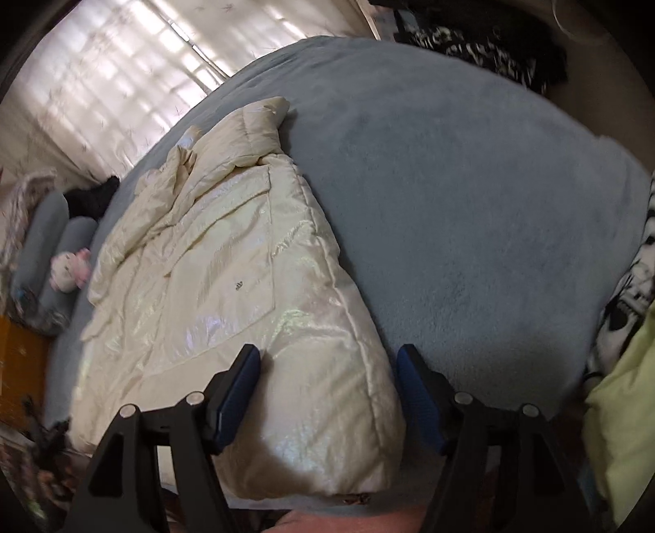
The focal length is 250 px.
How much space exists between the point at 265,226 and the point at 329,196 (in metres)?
0.063

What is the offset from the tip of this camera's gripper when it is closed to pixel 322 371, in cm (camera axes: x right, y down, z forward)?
(-0.4, 0.0, -2.8)

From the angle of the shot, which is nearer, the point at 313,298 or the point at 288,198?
the point at 313,298

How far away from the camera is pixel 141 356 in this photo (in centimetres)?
19.6

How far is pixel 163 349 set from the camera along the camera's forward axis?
175 millimetres

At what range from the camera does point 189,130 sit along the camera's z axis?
0.415m

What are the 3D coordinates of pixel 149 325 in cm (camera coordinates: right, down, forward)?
(-19.2, 4.5, 21.8)

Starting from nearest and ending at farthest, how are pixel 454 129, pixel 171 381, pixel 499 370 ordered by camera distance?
pixel 499 370 → pixel 171 381 → pixel 454 129

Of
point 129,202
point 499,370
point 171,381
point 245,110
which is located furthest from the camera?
point 129,202

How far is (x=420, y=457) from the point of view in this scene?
101 millimetres

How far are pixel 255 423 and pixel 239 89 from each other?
36.77 inches

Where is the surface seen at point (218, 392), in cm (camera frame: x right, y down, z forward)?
(-4.0, 4.0, 7.9)

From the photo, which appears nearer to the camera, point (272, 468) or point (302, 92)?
point (272, 468)

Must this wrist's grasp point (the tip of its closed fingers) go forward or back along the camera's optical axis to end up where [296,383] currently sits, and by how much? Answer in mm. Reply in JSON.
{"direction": "back", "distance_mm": 28}

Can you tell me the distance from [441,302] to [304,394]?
9.0 cm

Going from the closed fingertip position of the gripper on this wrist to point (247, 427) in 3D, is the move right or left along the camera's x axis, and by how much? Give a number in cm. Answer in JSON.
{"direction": "left", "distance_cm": 3.7}

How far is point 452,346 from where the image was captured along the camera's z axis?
0.121 meters

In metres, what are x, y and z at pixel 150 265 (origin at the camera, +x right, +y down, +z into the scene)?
(-0.237, -0.023, 0.274)

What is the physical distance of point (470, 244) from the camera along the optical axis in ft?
0.459

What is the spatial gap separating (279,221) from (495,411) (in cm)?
17.5

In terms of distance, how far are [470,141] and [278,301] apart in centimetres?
21.0

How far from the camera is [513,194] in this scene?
139 millimetres

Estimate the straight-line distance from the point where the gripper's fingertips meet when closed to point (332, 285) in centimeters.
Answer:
3.5

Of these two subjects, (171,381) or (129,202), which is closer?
(171,381)

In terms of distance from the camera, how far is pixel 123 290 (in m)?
0.291

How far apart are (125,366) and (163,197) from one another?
0.239 metres

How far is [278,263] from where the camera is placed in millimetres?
156
